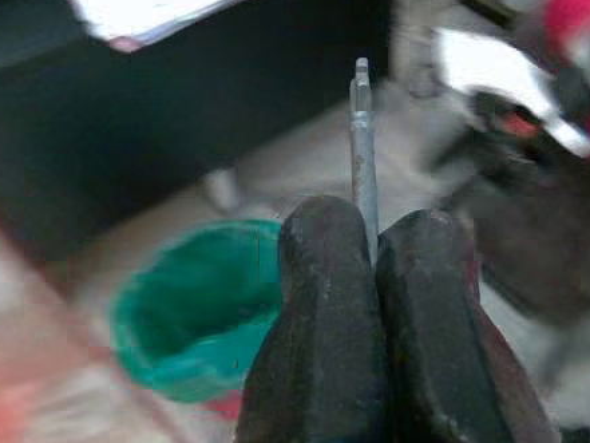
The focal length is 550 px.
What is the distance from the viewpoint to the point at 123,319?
2.379 ft

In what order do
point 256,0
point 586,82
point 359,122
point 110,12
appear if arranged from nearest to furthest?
point 359,122
point 586,82
point 110,12
point 256,0

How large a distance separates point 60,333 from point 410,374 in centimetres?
12.5

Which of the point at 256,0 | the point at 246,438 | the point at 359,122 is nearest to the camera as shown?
the point at 246,438

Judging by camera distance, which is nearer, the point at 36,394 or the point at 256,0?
the point at 36,394

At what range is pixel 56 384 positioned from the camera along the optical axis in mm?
164

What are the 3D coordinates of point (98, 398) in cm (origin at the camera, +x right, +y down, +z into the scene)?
(-6.5, 5.8, 18.0)

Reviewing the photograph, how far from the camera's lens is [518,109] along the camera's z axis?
1.055 feet

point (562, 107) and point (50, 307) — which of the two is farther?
point (562, 107)

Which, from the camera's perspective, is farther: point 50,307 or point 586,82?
point 586,82

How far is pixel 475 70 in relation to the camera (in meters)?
0.326

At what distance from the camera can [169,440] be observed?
0.224 metres

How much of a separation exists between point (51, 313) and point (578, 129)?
309 millimetres

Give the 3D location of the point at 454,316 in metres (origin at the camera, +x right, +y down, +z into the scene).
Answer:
(0.020, 0.012, 0.065)

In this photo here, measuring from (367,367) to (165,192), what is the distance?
86.5 centimetres

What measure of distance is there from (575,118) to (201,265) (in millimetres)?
632

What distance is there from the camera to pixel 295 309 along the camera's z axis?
0.228 ft

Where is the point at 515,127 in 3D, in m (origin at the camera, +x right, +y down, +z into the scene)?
(0.137, -0.058, 0.324)

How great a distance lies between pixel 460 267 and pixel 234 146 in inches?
33.74

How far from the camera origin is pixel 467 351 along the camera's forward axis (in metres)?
0.060

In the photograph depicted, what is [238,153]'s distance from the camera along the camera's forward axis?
3.057 feet

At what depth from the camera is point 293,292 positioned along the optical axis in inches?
2.91
